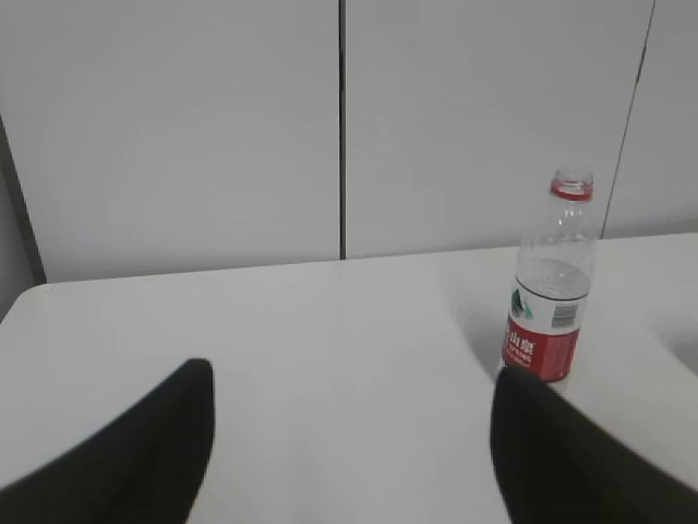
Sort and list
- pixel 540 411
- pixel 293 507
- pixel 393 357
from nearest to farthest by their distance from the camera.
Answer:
1. pixel 540 411
2. pixel 293 507
3. pixel 393 357

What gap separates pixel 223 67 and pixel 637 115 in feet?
1.71

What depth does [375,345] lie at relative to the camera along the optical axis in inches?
22.01

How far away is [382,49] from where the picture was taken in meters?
0.61

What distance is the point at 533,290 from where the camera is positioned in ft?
1.38

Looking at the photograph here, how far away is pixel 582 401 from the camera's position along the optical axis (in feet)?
1.56

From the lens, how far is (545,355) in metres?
0.44

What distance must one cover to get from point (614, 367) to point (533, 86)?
13.49 inches

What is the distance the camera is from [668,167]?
73.8 centimetres

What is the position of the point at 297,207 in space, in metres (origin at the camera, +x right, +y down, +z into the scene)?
(-0.071, -0.050, 0.680)

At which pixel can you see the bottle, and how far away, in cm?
[551, 289], 41.2 cm

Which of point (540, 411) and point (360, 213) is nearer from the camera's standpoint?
point (540, 411)

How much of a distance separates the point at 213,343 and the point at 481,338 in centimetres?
28.2

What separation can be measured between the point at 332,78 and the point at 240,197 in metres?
0.18

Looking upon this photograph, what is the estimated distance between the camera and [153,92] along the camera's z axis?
588mm

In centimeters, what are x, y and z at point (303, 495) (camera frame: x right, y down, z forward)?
(-3.7, 18.6, 40.5)

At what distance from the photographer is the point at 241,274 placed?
2.249 ft

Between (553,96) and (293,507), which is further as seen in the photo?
(553,96)
